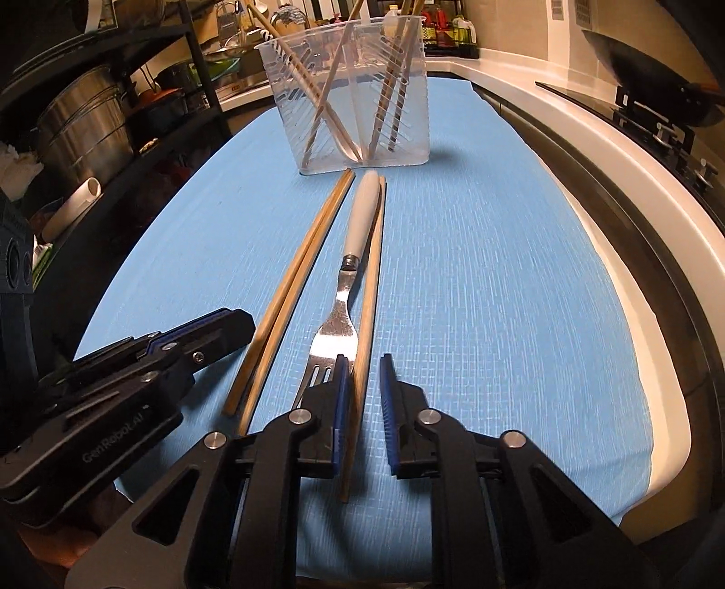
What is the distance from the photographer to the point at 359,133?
0.239 metres

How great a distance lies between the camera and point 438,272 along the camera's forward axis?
0.534 ft

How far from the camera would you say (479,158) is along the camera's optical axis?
249 millimetres

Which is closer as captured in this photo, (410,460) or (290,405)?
(410,460)

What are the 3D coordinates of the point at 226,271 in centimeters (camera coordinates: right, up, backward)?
(-10.4, 1.9, -19.6)

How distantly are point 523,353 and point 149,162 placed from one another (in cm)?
79.4

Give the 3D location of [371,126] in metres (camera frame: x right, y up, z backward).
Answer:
(0.009, 0.164, -0.232)

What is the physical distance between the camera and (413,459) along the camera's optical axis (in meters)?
0.065

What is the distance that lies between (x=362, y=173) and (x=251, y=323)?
0.621 feet

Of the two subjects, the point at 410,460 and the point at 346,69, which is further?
the point at 346,69

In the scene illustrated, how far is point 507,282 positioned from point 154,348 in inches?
7.50

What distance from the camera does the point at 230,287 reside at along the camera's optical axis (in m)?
0.185

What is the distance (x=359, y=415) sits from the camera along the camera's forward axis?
0.118m

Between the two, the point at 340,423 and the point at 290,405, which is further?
the point at 290,405

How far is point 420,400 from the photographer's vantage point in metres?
0.090

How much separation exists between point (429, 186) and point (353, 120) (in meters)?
0.100

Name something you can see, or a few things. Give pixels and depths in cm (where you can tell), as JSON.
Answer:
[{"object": "white handle", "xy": [363, 214], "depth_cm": 18.9}, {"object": "single chopstick", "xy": [369, 308], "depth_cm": 15.0}, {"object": "blue mat", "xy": [498, 295], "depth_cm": 14.6}, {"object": "clear plastic utensil holder", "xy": [349, 94]}]

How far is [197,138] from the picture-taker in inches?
31.01
